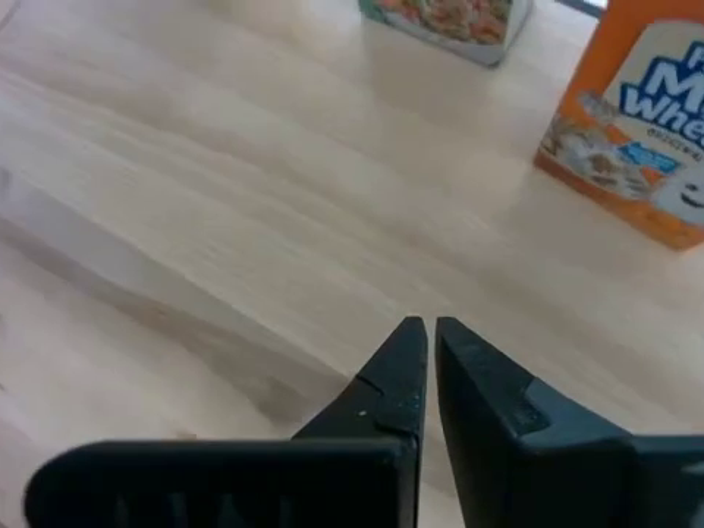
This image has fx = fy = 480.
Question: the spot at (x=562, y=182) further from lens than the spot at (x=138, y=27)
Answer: No

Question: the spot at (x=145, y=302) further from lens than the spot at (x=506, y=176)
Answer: Yes

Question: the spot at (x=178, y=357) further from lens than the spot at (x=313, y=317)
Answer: Yes

